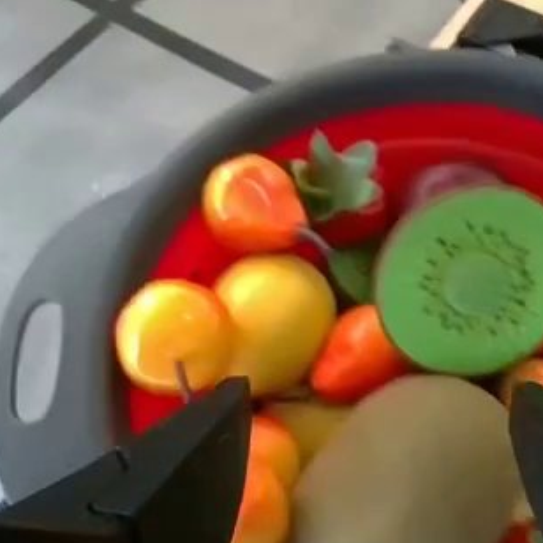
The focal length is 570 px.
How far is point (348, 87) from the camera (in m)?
0.190
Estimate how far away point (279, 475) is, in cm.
14.5
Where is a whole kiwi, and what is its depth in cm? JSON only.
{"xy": [402, 480], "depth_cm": 12.9}
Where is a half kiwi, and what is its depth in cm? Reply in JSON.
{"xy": [473, 282], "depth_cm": 14.3}
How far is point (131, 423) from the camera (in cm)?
15.2
